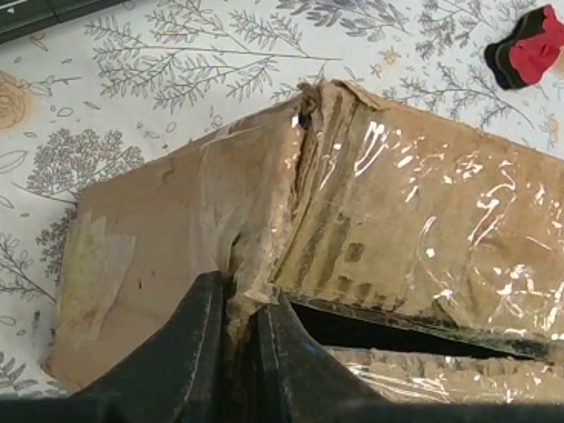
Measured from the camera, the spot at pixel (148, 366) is 9 cm away.
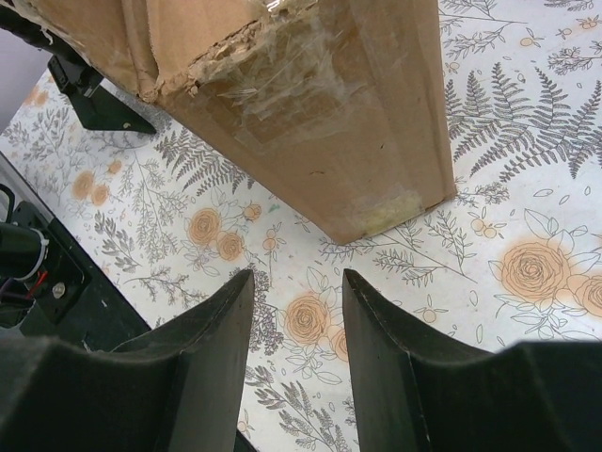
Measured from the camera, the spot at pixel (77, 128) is 52 cm away.
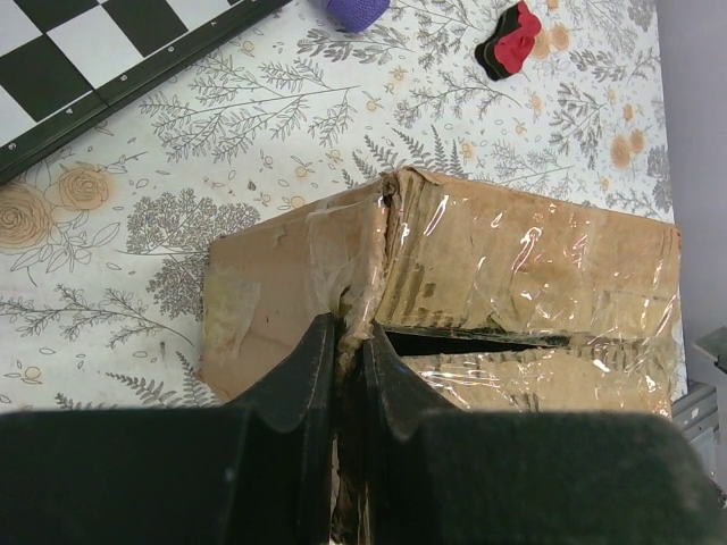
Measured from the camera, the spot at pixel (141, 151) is 29 cm away.
